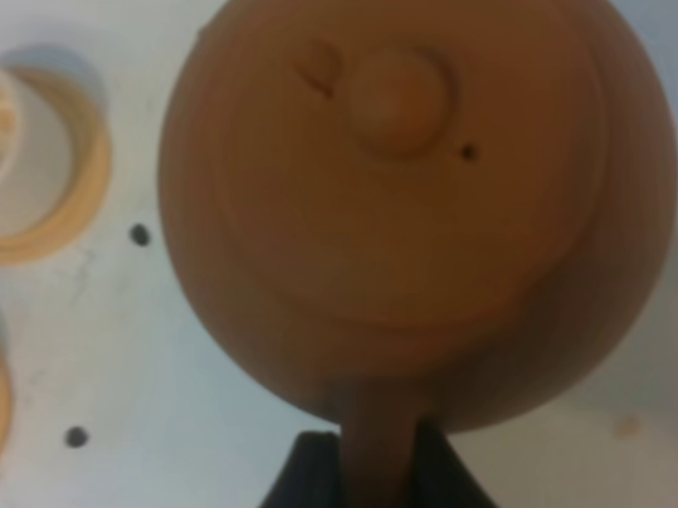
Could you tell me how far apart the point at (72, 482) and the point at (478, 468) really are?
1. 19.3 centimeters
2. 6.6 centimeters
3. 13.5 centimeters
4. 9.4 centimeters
3.
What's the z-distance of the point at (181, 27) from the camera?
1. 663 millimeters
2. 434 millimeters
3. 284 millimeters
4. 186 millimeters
3.
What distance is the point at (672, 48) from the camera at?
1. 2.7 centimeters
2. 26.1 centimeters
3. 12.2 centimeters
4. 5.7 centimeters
2.
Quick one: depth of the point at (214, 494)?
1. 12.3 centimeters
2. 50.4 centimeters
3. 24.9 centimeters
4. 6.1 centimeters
3.
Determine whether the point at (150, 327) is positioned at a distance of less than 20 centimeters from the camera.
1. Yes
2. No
2.
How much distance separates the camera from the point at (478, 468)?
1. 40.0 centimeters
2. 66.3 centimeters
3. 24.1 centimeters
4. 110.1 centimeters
3.
